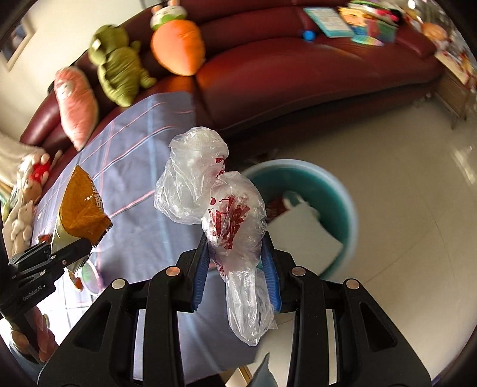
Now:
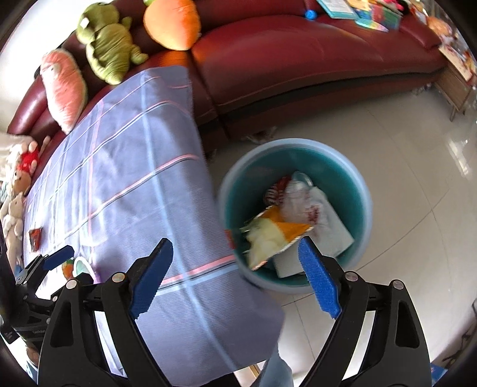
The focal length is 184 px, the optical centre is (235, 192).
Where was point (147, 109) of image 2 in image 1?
[153, 133]
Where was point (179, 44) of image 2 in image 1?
[185, 70]
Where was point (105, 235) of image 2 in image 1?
[111, 242]
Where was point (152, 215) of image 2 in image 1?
[152, 226]
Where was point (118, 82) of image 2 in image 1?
[128, 104]
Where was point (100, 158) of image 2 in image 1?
[110, 175]
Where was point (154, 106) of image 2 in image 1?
[160, 130]
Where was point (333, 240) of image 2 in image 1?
[319, 254]
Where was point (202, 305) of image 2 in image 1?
hidden
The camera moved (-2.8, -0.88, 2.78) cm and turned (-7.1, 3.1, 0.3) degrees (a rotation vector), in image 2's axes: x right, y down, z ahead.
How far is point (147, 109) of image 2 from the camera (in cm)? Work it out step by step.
Same point in image 1: (153, 133)
Lens distortion: too large to triangulate
Depth: about 30.6 cm
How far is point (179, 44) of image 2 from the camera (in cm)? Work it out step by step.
Same point in image 1: (185, 70)
Lens distortion: too large to triangulate
Depth: about 56.8 cm
